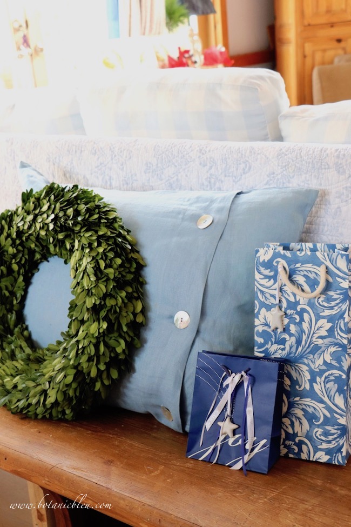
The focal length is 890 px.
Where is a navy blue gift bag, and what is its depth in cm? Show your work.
Location: (236, 412)
Edge pixels: (236, 355), (237, 469)
Span in pixels = sqrt((237 - 236)**2 + (469 - 355)**2) = 114 px
Physical span ~ 17.8 cm
Depth = focal length * physical span / span in pixels = 890 * 17.8 / 114 = 139.0 cm
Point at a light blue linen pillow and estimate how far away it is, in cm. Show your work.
Location: (188, 282)
Edge pixels: (119, 406), (237, 194)
Span in pixels = sqrt((237 - 119)**2 + (406 - 194)**2) = 243 px
Physical span ~ 40.8 cm
Depth = focal length * physical span / span in pixels = 890 * 40.8 / 243 = 149.4 cm
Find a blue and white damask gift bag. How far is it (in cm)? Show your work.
Location: (308, 344)
Edge pixels: (297, 243), (323, 460)
Span in pixels = sqrt((323 - 297)**2 + (460 - 243)**2) = 219 px
Physical span ~ 34.2 cm
Depth = focal length * physical span / span in pixels = 890 * 34.2 / 219 = 139.0 cm
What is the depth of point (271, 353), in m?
1.42
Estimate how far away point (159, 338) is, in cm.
150.8
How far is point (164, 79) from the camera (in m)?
1.90
